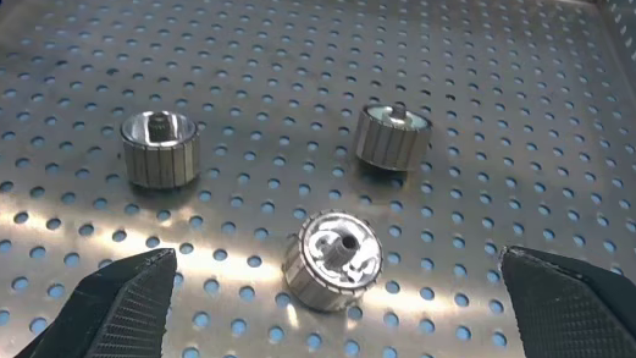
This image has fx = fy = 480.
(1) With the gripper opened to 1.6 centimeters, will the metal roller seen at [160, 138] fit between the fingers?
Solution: nope
